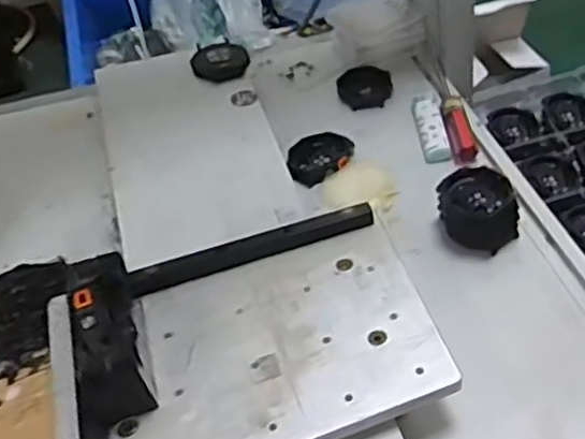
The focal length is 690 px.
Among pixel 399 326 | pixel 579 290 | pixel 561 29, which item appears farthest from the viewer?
pixel 561 29

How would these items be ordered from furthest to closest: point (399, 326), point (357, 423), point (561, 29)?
point (561, 29) → point (399, 326) → point (357, 423)

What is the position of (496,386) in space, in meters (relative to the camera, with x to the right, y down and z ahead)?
(0.119, 0.099, 0.385)

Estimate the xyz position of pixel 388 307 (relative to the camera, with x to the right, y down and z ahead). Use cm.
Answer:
(5.6, 5.1, 39.5)

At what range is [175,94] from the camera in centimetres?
60.4

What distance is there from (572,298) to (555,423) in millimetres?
93

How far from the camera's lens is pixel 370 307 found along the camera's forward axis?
1.302ft

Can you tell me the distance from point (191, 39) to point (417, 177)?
17.14 inches

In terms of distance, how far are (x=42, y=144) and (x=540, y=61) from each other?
1.687 feet

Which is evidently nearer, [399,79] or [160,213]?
[160,213]

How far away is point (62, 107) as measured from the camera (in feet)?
2.145

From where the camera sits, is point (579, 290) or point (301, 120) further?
point (301, 120)

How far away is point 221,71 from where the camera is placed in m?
0.621

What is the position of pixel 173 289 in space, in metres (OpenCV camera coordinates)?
(-0.066, 0.042, 0.435)

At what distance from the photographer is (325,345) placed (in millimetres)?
385

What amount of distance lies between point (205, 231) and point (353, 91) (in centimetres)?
20.2

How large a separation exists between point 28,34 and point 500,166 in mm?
764

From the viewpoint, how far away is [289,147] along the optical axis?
0.576 m

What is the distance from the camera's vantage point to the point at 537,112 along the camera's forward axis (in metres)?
0.613

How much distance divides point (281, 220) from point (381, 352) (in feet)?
0.486

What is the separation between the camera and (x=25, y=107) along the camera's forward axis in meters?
0.667

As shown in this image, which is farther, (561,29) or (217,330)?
(561,29)

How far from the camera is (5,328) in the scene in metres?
0.465
